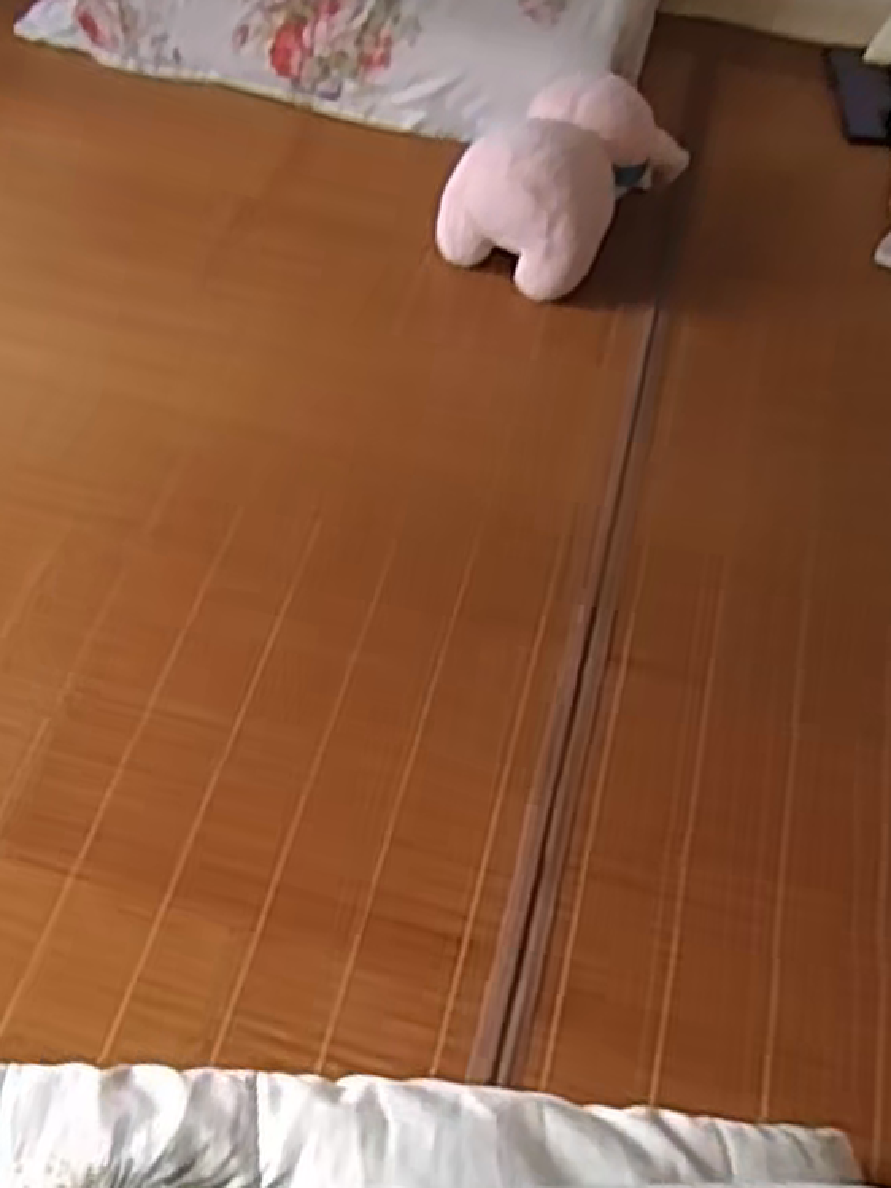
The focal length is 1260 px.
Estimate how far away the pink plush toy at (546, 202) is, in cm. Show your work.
Edges: (625, 79), (453, 266)
Real span ≈ 22.7 cm
Span in the image = sqrt((625 - 453)^2 + (266 - 79)^2) = 254 px
Depth = focal length * real span / span in the image = 1260 * 22.7 / 254 = 112.6 cm
